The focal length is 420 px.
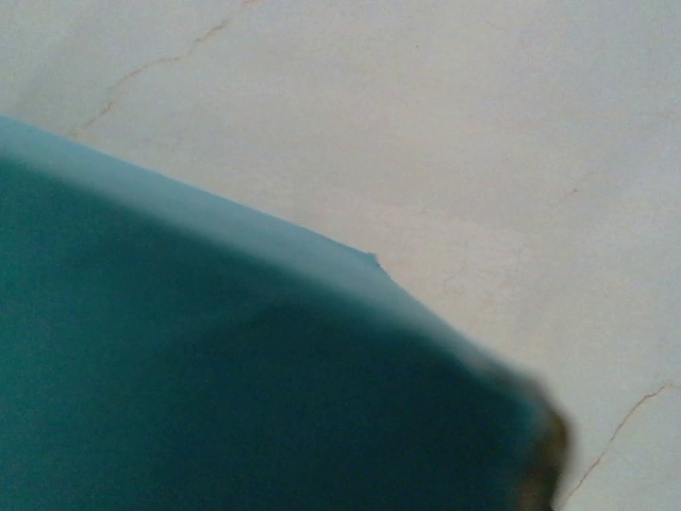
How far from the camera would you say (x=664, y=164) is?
190 mm

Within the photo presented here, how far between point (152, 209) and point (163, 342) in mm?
54

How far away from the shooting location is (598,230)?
0.187 metres

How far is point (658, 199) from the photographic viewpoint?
0.188 metres

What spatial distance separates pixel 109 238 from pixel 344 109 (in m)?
0.114

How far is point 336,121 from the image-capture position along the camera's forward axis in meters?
0.190

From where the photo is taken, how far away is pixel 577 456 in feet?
0.583

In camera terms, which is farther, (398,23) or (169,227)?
(398,23)

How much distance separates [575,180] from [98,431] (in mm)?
219

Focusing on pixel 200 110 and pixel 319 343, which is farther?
pixel 200 110

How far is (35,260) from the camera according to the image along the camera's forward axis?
157mm

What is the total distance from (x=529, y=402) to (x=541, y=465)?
0.087ft

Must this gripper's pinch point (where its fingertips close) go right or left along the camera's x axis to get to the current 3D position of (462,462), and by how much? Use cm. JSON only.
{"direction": "right", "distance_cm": 1.7}

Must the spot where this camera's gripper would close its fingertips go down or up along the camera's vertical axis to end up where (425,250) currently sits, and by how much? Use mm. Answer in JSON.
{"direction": "up", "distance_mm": 36}

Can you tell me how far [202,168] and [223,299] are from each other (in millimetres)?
65

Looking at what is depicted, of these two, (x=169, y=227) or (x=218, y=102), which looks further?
(x=218, y=102)

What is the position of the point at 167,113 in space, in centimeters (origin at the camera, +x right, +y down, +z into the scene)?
(-7.8, -6.5, 19.0)

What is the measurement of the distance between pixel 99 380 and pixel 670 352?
235 millimetres

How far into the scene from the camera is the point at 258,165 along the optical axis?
0.188 meters

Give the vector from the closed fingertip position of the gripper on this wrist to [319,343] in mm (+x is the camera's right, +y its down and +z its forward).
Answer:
(-8, -1, 62)

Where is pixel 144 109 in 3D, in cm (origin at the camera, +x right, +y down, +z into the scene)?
(-8.9, -6.7, 19.0)

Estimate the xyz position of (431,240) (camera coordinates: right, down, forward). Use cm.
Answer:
(4.1, -0.7, 18.6)

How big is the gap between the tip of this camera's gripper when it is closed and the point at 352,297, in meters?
0.076

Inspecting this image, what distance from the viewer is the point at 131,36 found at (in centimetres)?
19.3

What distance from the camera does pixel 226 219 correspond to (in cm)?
17.7
